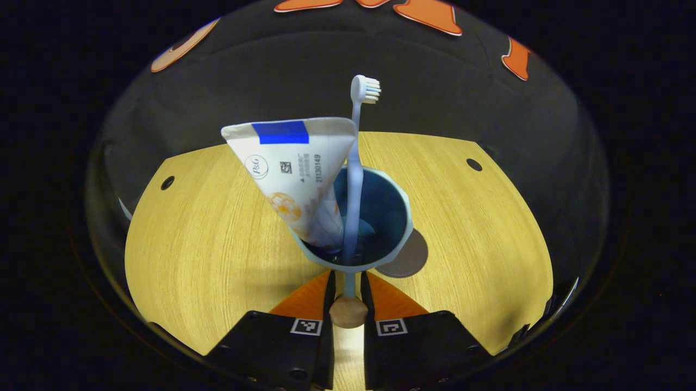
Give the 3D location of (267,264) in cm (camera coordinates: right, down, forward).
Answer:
(-9.7, 9.0, 18.4)

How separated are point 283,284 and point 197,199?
24.3cm

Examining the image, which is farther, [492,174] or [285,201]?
[492,174]

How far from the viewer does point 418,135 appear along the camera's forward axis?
1.320 feet

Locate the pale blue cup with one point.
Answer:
(400, 201)

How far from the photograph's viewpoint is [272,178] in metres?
0.061

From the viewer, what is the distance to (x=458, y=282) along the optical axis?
0.553 ft

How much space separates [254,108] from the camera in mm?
321

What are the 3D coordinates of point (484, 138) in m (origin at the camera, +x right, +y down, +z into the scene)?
(0.496, -0.249, 0.442)

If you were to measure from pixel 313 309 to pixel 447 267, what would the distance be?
0.186m

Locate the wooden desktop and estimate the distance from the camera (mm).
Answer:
[201,244], 184 mm

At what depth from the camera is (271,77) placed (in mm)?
257

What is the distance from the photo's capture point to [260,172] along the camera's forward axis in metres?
0.060

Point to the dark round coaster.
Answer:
(412,259)

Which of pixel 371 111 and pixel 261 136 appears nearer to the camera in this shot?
pixel 261 136

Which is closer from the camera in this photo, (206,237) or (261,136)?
(261,136)

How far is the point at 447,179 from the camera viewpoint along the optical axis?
0.293 metres

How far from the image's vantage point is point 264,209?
9.29 inches

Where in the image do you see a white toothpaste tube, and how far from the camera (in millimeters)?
[296, 168], 59 millimeters

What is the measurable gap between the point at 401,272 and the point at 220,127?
21.00 inches

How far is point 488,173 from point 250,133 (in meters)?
0.475

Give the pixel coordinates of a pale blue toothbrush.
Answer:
(354, 162)
